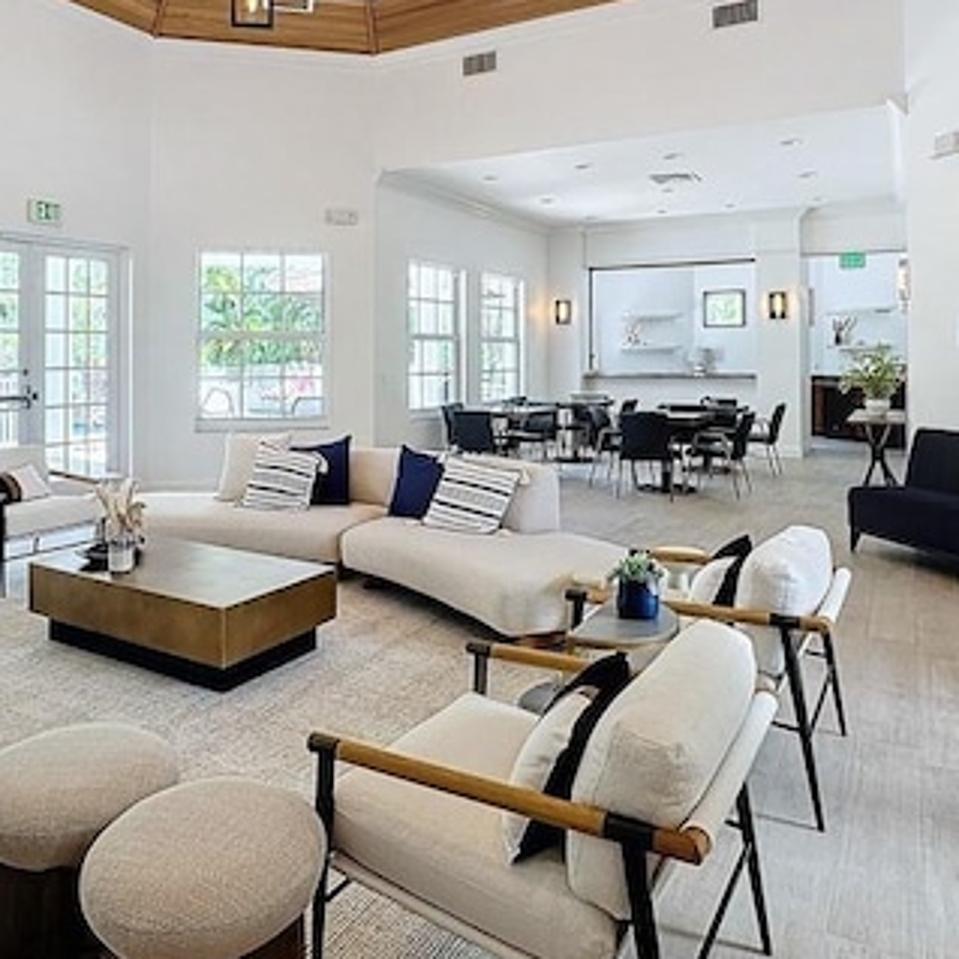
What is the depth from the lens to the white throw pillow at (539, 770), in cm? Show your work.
Edges: (585, 690), (505, 860)
Real span parallel to the image plane ≈ 37.6 cm
Span in the image = √((585 − 505)² + (860 − 690)²) = 188 px
Focal length ≈ 850 px
Distance from the camera = focal length × real span / span in the image = 850 × 37.6 / 188 = 170.0 cm
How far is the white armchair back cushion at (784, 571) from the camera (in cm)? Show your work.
Edges: (741, 571), (833, 570)
Real span parallel to the image plane ≈ 29.2 cm
Span in the image = √((833 − 741)² + (571 − 570)²) = 92 px
Distance from the camera = focal length × real span / span in the image = 850 × 29.2 / 92 = 269.8 cm
